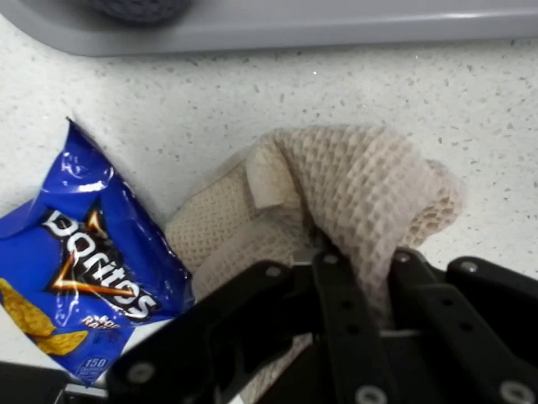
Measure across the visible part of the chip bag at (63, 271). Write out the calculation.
True span ~ 10.6 cm
Edges: (10, 316), (141, 208)
Span in pixels = sqrt((141 - 10)**2 + (316 - 208)**2) = 170 px
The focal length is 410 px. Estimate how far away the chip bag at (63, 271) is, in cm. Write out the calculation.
Depth = focal length * true span / span in pixels = 410 * 10.6 / 170 = 25.6 cm
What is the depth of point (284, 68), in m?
0.201
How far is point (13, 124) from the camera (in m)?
0.244
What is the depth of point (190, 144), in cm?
23.2
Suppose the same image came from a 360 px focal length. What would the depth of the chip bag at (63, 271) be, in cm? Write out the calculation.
Depth = focal length * true span / span in pixels = 360 * 10.6 / 170 = 22.4 cm
